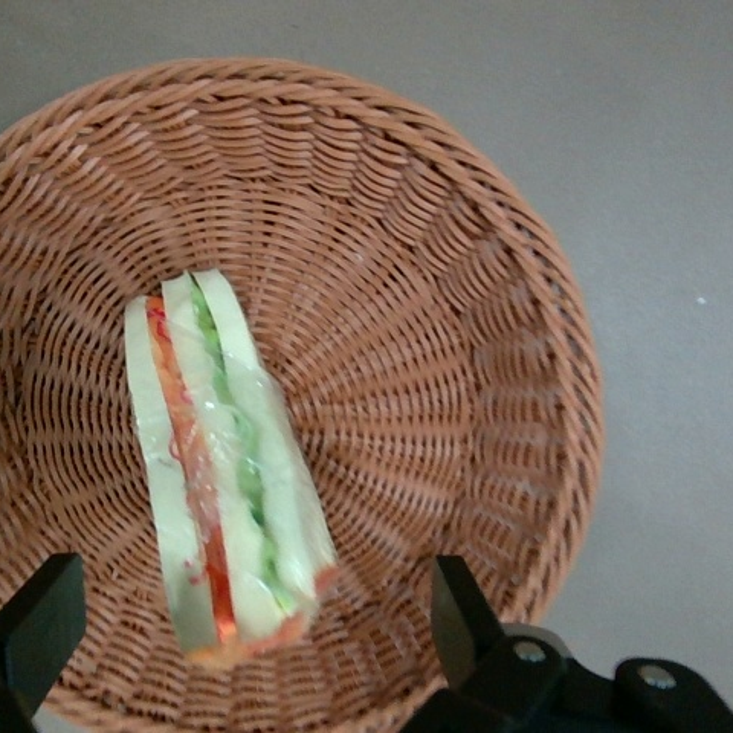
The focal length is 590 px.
Operator here: in the gripper camera, should I jog up or down to aim at the sandwich?
A. down B. up
B

If the end effector travels 6 centimeters straight along where it's pointed, does it stop short of the sandwich?
A. Yes B. No
B

Left or right: which way must the jaws travel to line up with the sandwich?
A. right B. left
B

